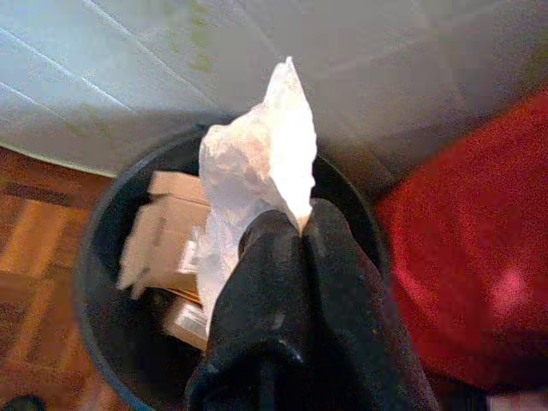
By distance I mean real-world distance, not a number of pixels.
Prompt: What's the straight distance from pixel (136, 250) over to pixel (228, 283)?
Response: 35.1 centimetres

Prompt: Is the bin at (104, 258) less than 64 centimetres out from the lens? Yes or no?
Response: Yes

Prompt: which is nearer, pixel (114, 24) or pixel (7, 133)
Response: Pixel (114, 24)

